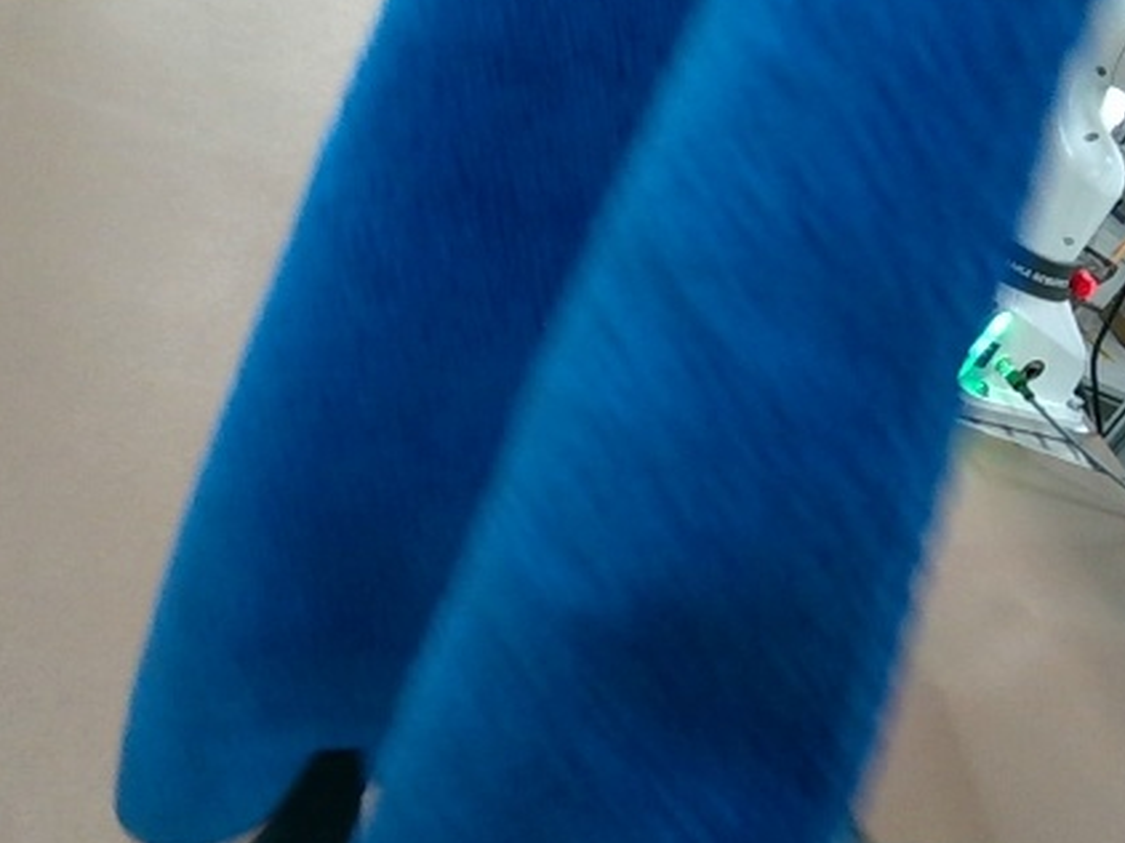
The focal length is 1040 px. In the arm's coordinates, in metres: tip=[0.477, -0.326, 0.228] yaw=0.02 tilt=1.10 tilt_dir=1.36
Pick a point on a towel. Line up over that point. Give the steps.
Towel: pixel (558, 518)
Spot straight below the gripper: below the image
Gap right in the image ≈ -0.030 m
Gap up in the image ≈ -0.031 m (measured parallel to the ground, though from here the point appears above the landing spot)
Image right, in the arm's axes = (cos(yaw), sin(yaw)) = (cos(0.02), sin(0.02)) = (1.000, 0.020)
Image up, in the arm's axes = (-sin(yaw), cos(yaw)) = (-0.020, 1.000)
Move = gap right × image right + gap up × image up = -0.030 × (1.000, 0.020) + (-0.031) × (-0.020, 1.000) = (-0.029, -0.032) m
Target = tip + move = (0.477, -0.326) + (-0.029, -0.032) = (0.448, -0.358) m
Distance to move = √((-0.029)² + (-0.032)²) = 0.043 m
Already lined up (within 0.02 m)? 0.043 ≥ 0.02, so no
